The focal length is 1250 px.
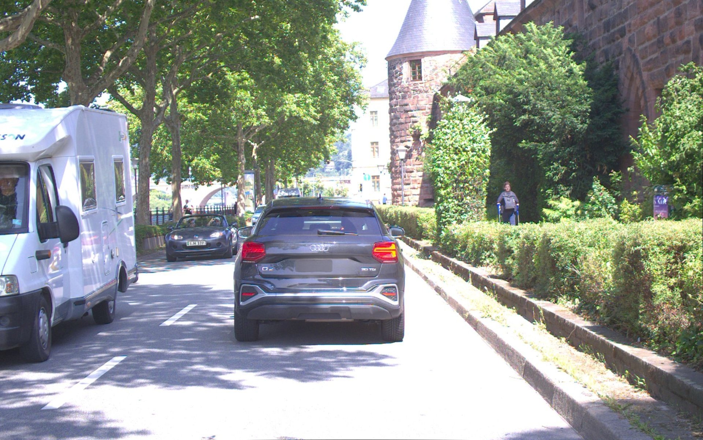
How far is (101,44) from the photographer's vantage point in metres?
52.4

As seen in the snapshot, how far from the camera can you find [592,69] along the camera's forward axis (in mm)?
36435

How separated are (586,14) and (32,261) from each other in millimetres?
33453

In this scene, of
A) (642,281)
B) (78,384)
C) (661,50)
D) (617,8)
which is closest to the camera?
(642,281)

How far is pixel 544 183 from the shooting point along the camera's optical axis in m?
38.7

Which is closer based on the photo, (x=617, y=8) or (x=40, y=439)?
(x=40, y=439)

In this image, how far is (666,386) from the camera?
320 inches

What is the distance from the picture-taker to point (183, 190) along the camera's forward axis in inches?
2541

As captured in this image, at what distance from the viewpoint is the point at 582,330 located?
11.1 meters

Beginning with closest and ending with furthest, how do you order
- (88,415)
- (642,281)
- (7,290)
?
(88,415) → (642,281) → (7,290)

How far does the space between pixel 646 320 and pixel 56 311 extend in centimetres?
574

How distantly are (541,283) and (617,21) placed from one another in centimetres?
2455

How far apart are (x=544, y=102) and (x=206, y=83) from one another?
39029 mm

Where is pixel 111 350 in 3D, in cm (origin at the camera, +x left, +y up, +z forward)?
(240, -135, 1267)

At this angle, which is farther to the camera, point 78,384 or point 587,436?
point 78,384

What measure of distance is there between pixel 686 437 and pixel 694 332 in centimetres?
204

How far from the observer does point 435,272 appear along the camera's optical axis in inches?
904

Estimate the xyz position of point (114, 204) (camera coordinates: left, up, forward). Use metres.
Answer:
(2.76, 0.13, 14.73)

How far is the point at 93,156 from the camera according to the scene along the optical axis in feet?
44.6

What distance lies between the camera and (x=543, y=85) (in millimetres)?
36418

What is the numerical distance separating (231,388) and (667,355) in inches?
133

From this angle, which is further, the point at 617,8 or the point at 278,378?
the point at 617,8

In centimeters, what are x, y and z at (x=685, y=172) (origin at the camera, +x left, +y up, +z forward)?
(-661, 85, 2464)
